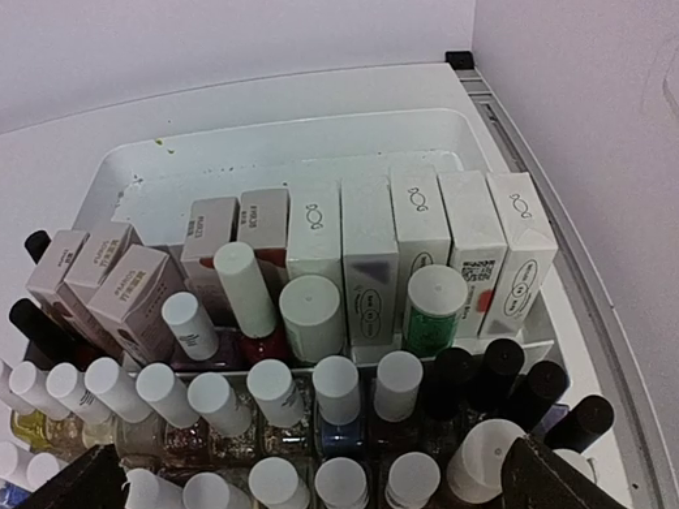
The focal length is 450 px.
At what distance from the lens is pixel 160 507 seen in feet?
0.398

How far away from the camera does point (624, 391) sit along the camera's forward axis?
0.206 meters

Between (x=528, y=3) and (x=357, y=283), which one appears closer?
(x=357, y=283)

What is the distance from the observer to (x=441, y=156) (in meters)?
0.317

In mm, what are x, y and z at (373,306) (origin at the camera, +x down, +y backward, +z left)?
(22, -189, -14)

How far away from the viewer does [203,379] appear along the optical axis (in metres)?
0.147

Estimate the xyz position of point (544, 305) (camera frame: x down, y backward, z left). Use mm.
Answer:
(24, -193, -95)

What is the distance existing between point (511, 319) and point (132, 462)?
0.599 feet

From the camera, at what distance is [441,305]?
0.164 metres

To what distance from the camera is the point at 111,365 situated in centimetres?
14.8

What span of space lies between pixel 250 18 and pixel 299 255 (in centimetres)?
34.1

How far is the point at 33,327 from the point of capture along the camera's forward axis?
0.563 ft

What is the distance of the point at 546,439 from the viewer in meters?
0.147

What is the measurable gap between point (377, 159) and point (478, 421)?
21.2cm

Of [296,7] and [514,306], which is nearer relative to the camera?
[514,306]

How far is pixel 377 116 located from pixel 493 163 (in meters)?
0.090

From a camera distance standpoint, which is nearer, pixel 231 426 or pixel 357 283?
pixel 231 426

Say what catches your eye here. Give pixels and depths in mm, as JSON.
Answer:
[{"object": "white tray", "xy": [287, 150], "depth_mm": 317}]
